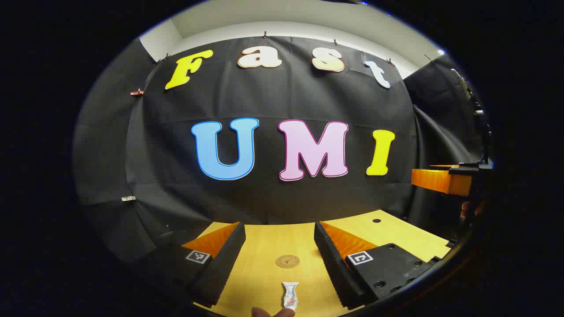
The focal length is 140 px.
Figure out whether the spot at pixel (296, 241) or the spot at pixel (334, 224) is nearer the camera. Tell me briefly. The spot at pixel (296, 241) is closest.
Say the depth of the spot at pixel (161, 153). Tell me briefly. That's 57.0 centimeters.
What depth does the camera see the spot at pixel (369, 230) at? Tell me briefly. 56.7 centimeters, roughly.
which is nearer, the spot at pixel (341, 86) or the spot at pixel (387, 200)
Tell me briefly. The spot at pixel (341, 86) is closer to the camera.
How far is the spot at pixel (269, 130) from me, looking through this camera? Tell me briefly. That's 61.4 centimeters.
